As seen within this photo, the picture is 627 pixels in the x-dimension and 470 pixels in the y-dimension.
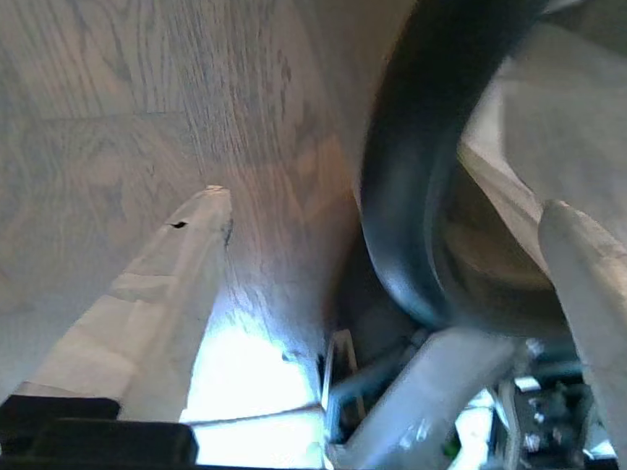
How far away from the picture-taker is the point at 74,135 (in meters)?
0.474

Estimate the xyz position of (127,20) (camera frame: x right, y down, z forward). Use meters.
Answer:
(-0.155, -0.179, 0.400)

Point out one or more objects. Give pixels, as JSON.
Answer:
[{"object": "steel bin", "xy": [412, 184]}]

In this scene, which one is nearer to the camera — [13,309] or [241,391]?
[13,309]

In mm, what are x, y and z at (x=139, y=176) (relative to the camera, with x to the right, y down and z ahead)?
(-190, -63, 522)

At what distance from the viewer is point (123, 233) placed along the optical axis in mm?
583

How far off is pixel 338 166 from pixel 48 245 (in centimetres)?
36.2

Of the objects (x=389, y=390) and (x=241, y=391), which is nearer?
(x=389, y=390)

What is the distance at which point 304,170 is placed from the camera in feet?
1.787

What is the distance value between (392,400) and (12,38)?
47.3cm

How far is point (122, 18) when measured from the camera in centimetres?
39.8

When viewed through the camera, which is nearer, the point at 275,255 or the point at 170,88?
the point at 170,88

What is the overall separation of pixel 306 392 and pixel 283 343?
9.06 inches

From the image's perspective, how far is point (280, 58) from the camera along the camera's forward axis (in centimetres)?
44.4

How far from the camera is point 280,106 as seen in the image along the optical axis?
0.480 meters

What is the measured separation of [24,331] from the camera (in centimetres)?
71.2

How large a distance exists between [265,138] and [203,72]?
0.093 metres

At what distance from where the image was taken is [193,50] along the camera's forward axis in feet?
1.405
